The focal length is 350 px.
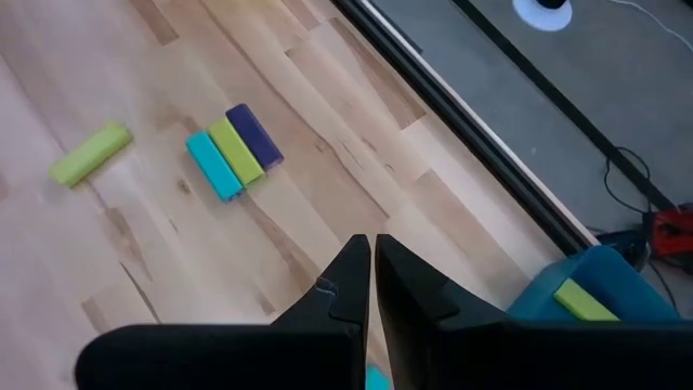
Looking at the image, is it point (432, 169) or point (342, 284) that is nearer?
point (342, 284)

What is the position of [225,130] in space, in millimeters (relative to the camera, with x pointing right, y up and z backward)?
(-124, 64, -364)

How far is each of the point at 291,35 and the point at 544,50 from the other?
1.59m

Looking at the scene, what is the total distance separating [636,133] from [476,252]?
5.300 feet

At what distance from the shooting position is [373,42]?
43.5 cm

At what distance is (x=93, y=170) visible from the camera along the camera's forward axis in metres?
0.35

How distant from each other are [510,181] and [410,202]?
0.11m

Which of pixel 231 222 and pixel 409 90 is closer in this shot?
pixel 231 222

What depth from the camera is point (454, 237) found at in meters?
0.37

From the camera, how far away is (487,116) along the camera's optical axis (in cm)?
143.4

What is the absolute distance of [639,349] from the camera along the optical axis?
3.5 cm

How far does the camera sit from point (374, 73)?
0.42 metres

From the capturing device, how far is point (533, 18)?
1.64 meters

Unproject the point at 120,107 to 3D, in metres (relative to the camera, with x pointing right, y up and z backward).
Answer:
(-0.241, 0.091, -0.374)

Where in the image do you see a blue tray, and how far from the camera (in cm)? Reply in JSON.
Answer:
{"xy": [639, 284], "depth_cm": 31.0}

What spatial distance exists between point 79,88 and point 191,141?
0.15 metres

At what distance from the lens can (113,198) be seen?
1.124 feet

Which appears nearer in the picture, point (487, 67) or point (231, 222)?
point (231, 222)
